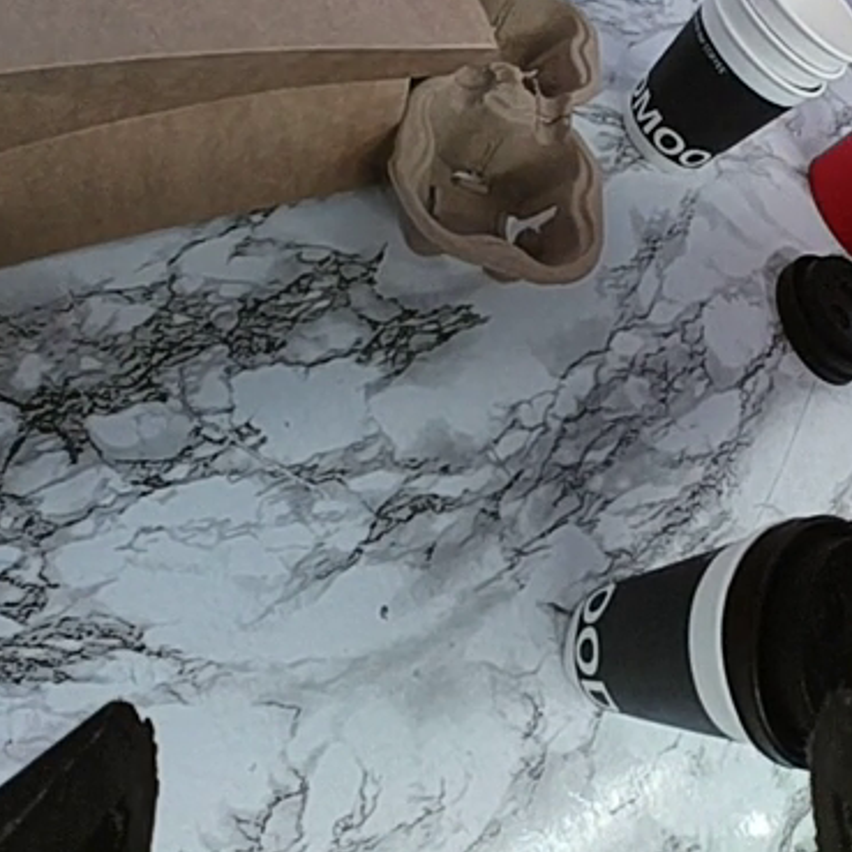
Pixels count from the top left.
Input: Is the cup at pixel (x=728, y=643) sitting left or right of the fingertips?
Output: right
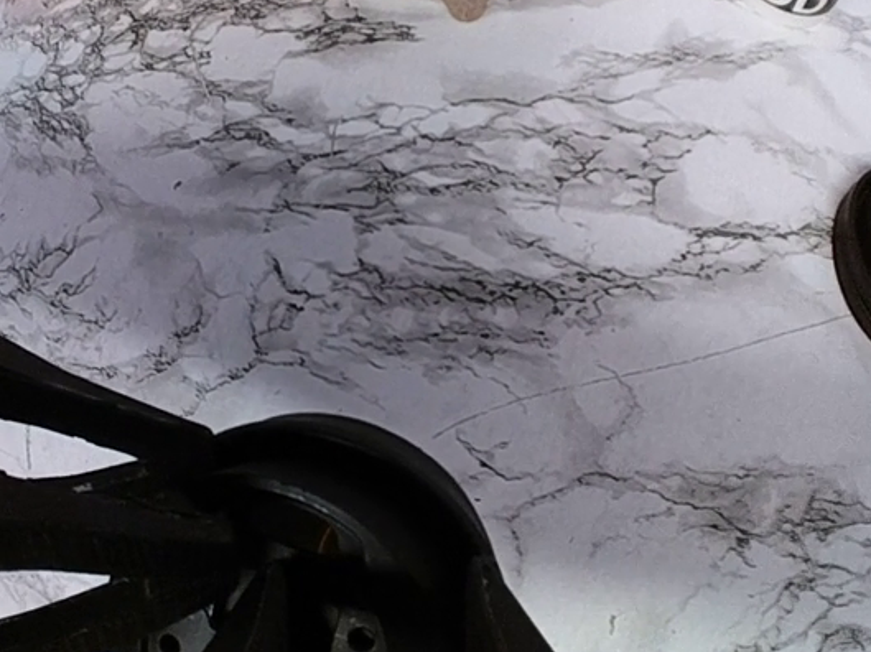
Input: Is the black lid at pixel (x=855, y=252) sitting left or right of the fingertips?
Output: right
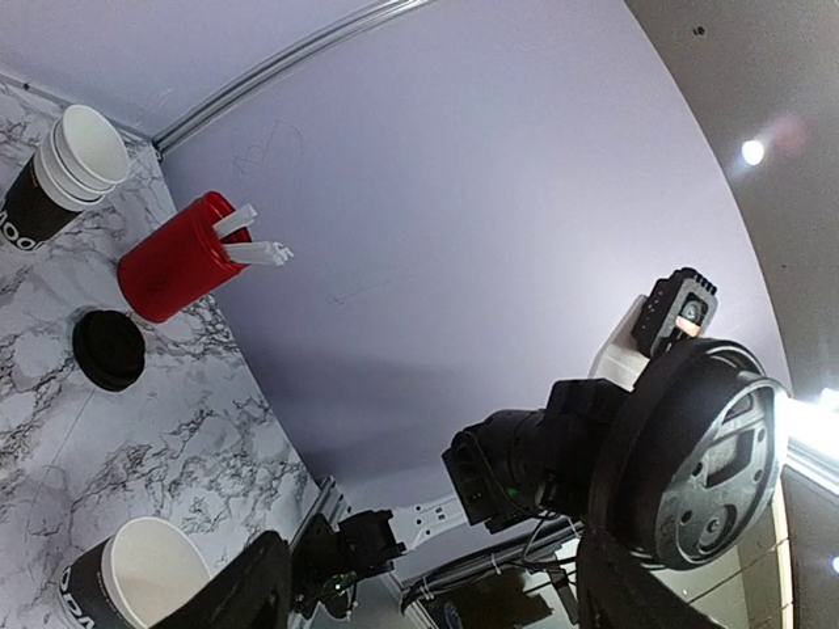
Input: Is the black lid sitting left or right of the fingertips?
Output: left
